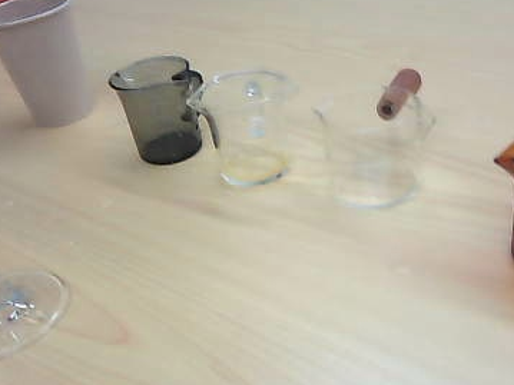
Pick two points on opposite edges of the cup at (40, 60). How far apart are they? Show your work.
Actual size ≈ 6.2 cm
Edges: (5, 70), (79, 51)
Size in the image = √((79 - 5)² + (70 - 51)²) = 76 px
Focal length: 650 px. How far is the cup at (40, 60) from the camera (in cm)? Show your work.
Distance = focal length × actual size / size in the image = 650 × 6.2 / 76 = 53.0 cm
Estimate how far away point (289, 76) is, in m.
0.577
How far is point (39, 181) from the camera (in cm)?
49.7
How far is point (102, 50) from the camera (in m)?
0.707
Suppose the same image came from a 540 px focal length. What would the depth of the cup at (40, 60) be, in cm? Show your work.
Distance = focal length × actual size / size in the image = 540 × 6.2 / 76 = 44.1 cm
